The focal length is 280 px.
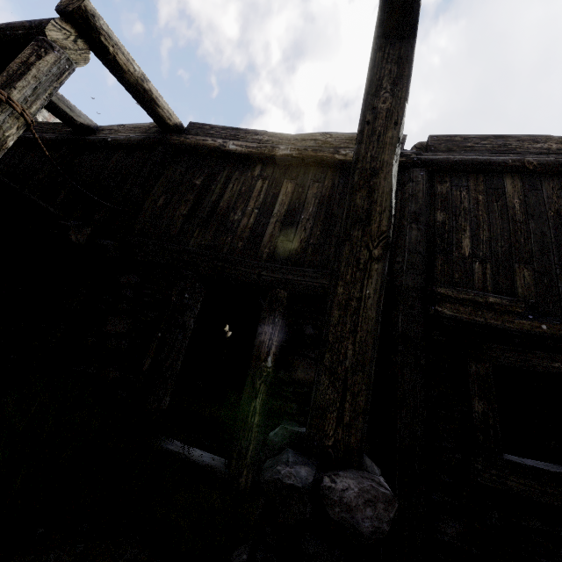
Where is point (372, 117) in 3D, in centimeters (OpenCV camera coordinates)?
(59, -104, 179)

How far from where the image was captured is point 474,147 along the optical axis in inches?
179

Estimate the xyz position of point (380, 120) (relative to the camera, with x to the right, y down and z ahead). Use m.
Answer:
(0.63, -1.02, 1.78)

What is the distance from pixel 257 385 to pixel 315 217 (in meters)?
2.65

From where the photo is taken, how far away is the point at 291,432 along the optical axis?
158 centimetres

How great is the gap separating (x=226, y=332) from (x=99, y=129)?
745cm

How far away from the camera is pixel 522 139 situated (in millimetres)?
4461

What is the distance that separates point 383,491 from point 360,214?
1362 mm

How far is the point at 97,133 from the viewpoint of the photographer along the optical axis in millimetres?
6367

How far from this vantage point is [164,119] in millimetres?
5477

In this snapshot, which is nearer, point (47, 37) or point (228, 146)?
point (47, 37)

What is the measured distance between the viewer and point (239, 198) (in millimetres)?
4918

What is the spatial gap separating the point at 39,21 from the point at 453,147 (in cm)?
608

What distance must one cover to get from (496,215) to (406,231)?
1315 mm

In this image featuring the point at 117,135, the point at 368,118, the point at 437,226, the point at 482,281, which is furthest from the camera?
the point at 117,135

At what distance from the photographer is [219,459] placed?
3.48m

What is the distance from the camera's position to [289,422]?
3.24 meters

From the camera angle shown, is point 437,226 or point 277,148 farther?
point 277,148

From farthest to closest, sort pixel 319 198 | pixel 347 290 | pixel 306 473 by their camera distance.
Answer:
pixel 319 198 > pixel 347 290 > pixel 306 473

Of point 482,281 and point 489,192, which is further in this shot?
point 489,192

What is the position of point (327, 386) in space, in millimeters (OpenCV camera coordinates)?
(236, 531, 1411)

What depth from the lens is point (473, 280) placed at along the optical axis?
3652mm

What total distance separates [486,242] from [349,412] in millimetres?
3679
